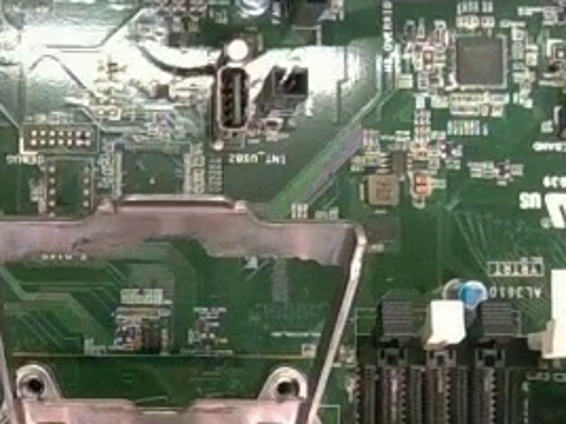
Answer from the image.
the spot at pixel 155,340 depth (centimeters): 18.0
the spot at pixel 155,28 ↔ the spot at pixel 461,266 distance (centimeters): 8.7
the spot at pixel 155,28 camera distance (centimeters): 19.2
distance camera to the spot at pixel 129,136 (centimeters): 18.7
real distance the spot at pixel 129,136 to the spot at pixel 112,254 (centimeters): 2.7
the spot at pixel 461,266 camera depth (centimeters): 19.6
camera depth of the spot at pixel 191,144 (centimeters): 18.9
